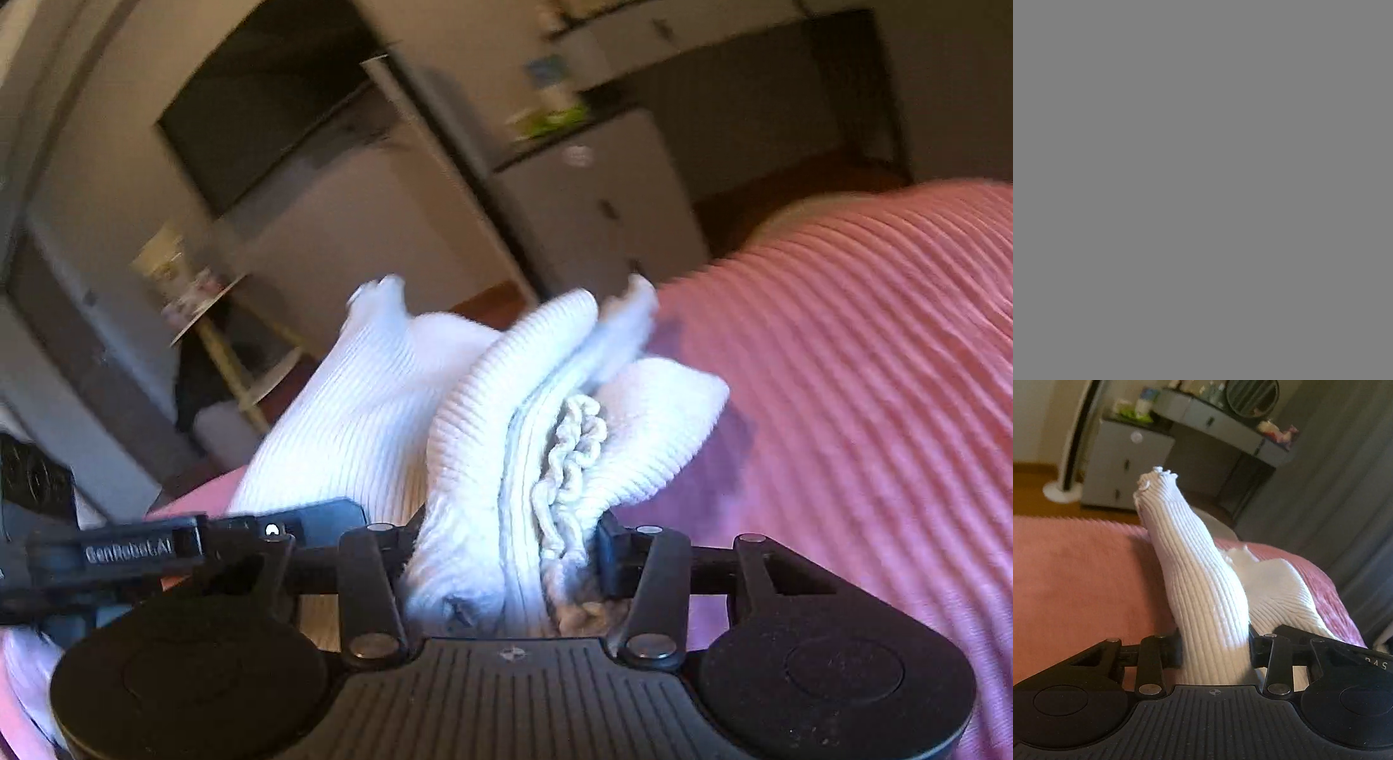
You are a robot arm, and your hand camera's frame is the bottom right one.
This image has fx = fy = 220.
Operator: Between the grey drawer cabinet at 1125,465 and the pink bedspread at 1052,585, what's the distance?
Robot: 100.0 cm
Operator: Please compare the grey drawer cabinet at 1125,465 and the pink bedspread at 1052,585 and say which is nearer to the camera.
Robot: the pink bedspread
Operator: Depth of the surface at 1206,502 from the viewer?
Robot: 178.5 cm
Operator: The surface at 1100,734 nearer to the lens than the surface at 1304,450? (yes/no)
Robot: yes
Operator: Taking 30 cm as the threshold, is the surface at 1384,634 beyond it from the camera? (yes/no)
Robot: yes
